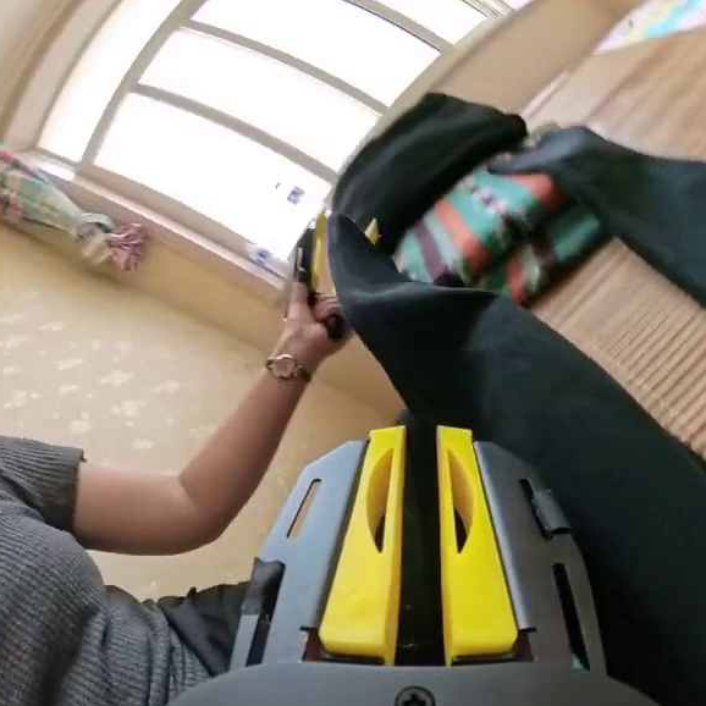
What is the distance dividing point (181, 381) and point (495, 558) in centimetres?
130.0

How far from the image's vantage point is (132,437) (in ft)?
2.932

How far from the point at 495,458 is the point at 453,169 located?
0.524 metres

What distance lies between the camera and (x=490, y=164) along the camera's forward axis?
18.13 inches

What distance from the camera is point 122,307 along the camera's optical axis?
1.299 meters

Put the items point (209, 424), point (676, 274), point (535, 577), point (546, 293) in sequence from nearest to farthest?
point (535, 577), point (676, 274), point (546, 293), point (209, 424)

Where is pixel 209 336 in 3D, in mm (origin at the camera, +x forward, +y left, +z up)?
(1478, 630, 93)

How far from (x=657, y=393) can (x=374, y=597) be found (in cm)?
21.1

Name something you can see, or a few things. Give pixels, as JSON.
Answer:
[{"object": "black pants", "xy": [684, 476]}]

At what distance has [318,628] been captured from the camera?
0.052m

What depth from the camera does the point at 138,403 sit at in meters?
0.994

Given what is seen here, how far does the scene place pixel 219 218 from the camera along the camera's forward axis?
1.528 meters

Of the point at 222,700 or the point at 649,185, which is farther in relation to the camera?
the point at 649,185

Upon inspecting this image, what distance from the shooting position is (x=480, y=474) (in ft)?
0.287

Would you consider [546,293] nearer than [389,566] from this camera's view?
No

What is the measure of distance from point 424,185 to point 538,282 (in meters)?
0.298

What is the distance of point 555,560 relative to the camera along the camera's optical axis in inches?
2.22

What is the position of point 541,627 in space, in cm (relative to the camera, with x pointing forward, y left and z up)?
(4.3, -3.5, -5.0)
